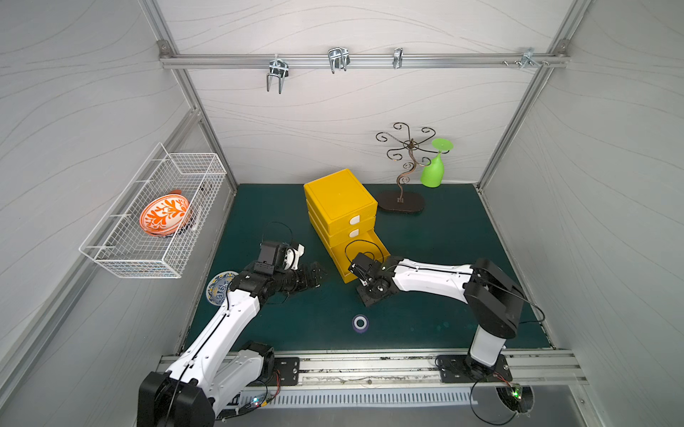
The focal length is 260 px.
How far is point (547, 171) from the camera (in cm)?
87.8
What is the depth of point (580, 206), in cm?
74.6
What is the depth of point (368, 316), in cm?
84.9
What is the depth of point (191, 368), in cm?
41.6
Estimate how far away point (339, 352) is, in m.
0.808
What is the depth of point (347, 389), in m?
0.728
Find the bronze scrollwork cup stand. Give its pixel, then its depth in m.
(398, 201), 1.158 m
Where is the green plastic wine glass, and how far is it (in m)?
(431, 175), 0.976 m
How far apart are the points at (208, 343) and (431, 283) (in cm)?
43.4
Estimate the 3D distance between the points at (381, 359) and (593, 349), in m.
0.584
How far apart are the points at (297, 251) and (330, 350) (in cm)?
32.8
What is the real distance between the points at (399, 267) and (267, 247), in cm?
32.3
